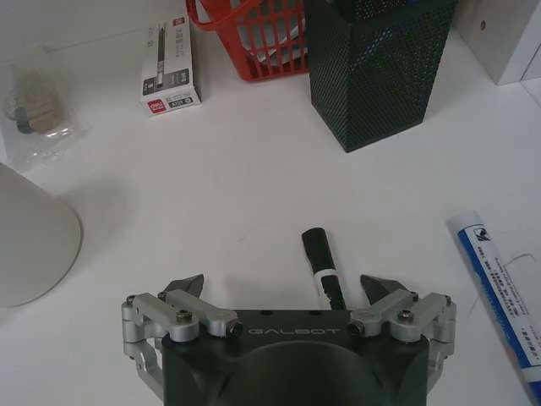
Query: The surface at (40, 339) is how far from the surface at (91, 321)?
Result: About 0.040 meters.
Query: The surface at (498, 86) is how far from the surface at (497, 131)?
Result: About 0.053 meters.
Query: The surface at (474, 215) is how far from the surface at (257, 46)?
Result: About 0.227 meters.
